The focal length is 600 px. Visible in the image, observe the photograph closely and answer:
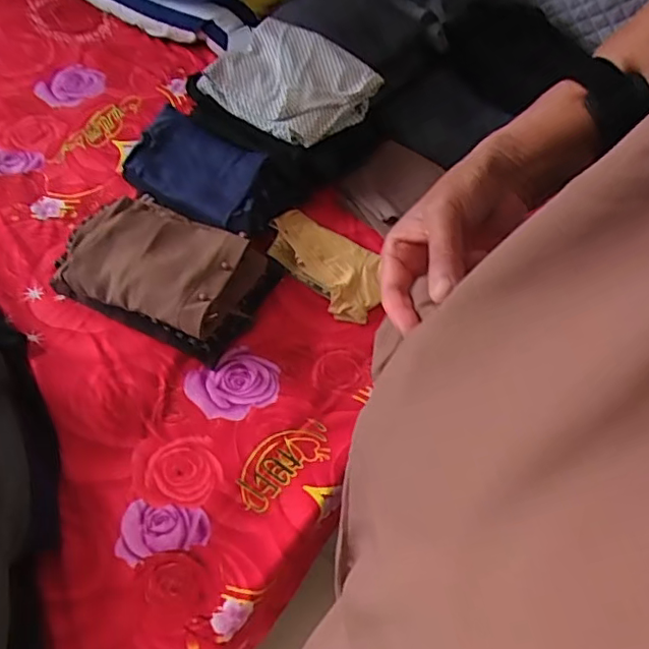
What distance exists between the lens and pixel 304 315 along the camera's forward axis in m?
0.97

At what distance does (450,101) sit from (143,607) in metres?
0.97

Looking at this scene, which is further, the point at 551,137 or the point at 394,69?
the point at 394,69

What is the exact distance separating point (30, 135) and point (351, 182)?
671mm

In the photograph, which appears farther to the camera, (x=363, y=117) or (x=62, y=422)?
(x=363, y=117)

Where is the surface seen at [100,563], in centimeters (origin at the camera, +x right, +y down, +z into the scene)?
(-29.1, 31.0, 78.3)

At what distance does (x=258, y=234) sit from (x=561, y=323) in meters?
0.83

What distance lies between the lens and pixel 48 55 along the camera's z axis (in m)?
1.32

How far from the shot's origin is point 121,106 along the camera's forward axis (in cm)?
123.5

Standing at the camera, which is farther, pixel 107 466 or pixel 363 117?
pixel 363 117

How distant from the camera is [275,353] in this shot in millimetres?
939

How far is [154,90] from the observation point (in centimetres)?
124.2

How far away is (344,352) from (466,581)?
2.215 feet

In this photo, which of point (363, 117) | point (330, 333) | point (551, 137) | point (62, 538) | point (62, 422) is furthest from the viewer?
point (363, 117)

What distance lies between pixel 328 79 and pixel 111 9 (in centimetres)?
68.7

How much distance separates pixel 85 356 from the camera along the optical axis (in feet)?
3.02

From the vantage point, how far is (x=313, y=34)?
1063 millimetres

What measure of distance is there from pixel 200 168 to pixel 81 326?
328mm

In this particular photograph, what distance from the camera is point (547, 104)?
0.39m

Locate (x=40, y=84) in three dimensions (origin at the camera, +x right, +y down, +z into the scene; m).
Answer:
(-0.605, -0.509, 1.283)

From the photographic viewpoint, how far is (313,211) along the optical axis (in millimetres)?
1052

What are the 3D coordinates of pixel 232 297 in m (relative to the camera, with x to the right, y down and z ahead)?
(-0.146, -0.043, 0.958)

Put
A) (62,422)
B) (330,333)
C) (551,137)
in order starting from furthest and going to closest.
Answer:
(330,333), (62,422), (551,137)
